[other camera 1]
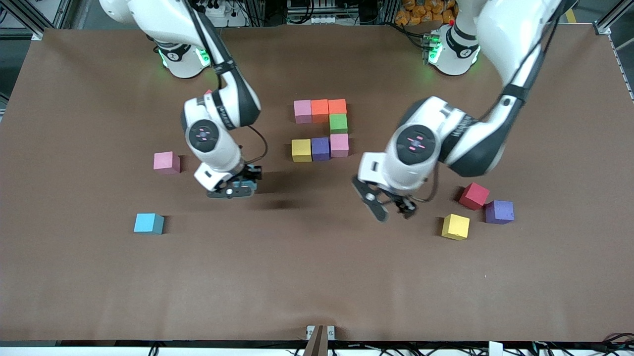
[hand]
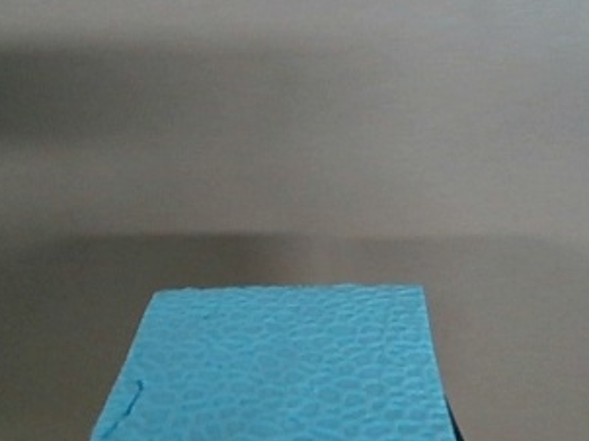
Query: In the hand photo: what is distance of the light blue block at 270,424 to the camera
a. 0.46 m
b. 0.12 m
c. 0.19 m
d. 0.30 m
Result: b.
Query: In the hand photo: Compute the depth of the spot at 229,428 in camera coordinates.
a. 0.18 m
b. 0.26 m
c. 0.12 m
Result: c.
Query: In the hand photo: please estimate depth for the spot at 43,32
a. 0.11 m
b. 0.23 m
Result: b.
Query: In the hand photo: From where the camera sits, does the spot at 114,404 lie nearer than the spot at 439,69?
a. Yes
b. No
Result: a.
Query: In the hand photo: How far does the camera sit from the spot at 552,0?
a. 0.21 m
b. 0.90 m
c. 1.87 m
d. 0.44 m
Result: a.
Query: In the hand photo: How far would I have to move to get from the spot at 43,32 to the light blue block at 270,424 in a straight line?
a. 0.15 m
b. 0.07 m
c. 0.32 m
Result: a.
